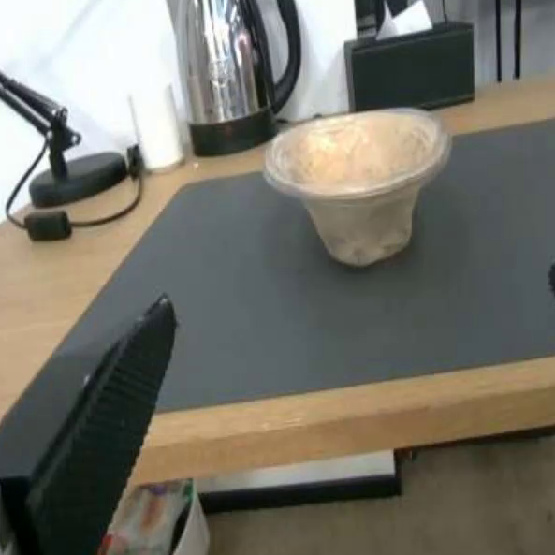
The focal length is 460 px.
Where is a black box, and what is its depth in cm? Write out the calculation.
Pixel: (423, 69)
Endpoints: (346, 75), (473, 61)
Size in the image = sqrt((473 - 346)^2 + (75 - 61)^2) = 128 px
True size: about 20.9 cm
Distance from the camera = focal length * true size / size in the image = 460 * 20.9 / 128 = 75.1 cm
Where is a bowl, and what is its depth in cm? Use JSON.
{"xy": [364, 211], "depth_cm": 31.2}
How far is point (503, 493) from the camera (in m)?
1.214
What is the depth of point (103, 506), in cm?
8.2
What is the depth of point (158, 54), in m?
0.846
